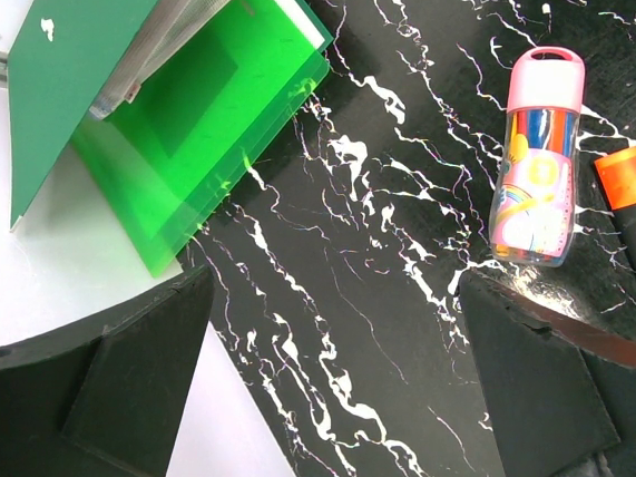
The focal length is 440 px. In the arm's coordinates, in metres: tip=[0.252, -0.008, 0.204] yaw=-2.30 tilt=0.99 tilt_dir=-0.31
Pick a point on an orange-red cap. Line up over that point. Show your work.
Orange-red cap: pixel (625, 172)
Going straight down, the gripper lands at: (478, 253)
Offset right in the image ≈ 0.090 m
Offset up in the image ≈ 0.052 m
Image right, in the arm's axes = (cos(yaw), sin(yaw)) = (cos(-2.30), sin(-2.30)) = (-0.666, -0.746)
Image up, in the arm's axes = (-sin(yaw), cos(yaw)) = (0.746, -0.666)
Move = offset right * image right + offset up * image up = 0.090 * (-0.666, -0.746) + 0.052 * (0.746, -0.666) = (-0.021, -0.102) m
Goal = tip + move = (0.252, -0.008) + (-0.021, -0.102) = (0.231, -0.110) m
Distance to move = sqrt((-0.021)^2 + (-0.102)^2) = 0.104 m
Lined up to begin with (within 0.02 m)? 0.104 >= 0.02, so no
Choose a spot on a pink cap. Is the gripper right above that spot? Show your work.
Pink cap: pixel (544, 83)
Going straight down, the gripper lands at: (478, 253)
Offset right in the image ≈ 0.048 m
Offset up in the image ≈ 0.106 m
Image right, in the arm's axes = (cos(yaw), sin(yaw)) = (cos(-2.30), sin(-2.30)) = (-0.666, -0.746)
Image up, in the arm's axes = (-sin(yaw), cos(yaw)) = (0.746, -0.666)
Move = offset right * image right + offset up * image up = 0.048 * (-0.666, -0.746) + 0.106 * (0.746, -0.666) = (0.047, -0.106) m
Goal = tip + move = (0.252, -0.008) + (0.047, -0.106) = (0.299, -0.114) m
Distance to move = sqrt(0.047^2 + (-0.106)^2) = 0.116 m
Lined up (within 0.02 m)? 0.116 >= 0.02, so no
